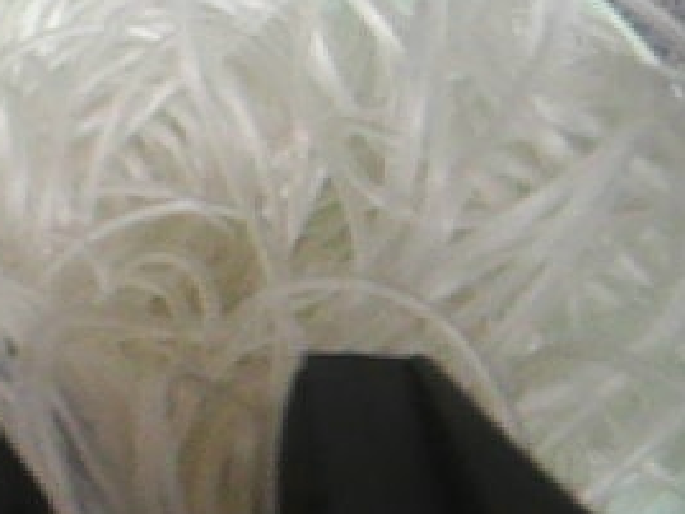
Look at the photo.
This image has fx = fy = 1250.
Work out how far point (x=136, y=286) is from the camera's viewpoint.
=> 0.14 m
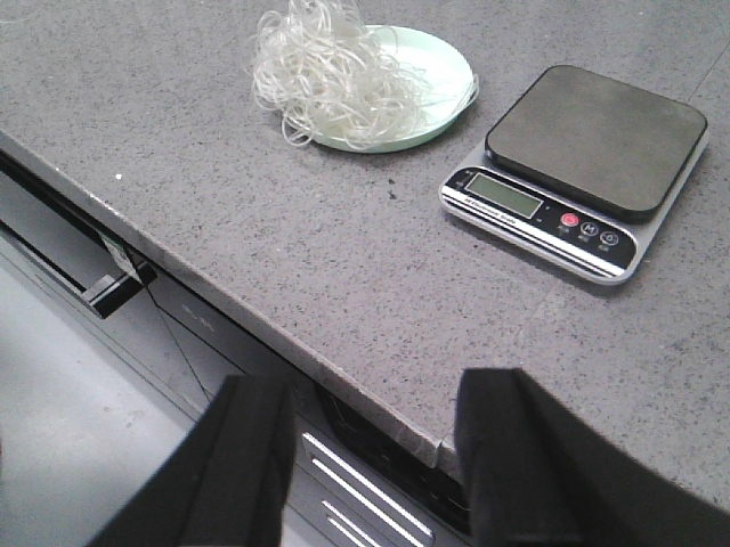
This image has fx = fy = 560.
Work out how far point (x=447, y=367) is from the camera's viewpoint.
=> 0.36 m
